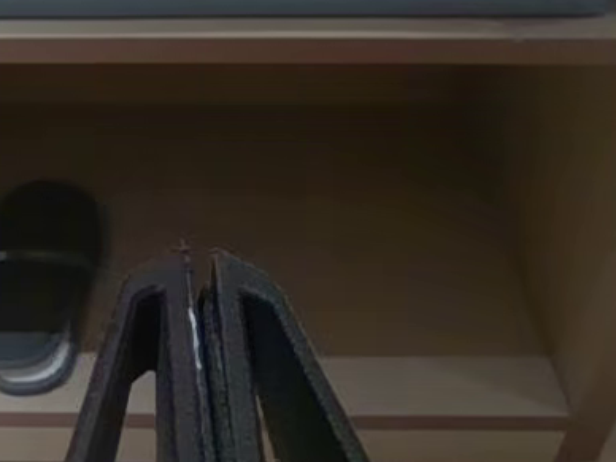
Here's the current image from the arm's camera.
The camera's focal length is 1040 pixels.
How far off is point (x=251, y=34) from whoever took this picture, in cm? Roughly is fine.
67
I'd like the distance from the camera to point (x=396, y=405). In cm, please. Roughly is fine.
92
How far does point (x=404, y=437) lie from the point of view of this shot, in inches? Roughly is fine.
36
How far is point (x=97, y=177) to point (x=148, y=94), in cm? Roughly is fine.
16
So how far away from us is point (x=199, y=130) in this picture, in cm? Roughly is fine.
122
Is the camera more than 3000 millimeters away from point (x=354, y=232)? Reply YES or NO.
NO
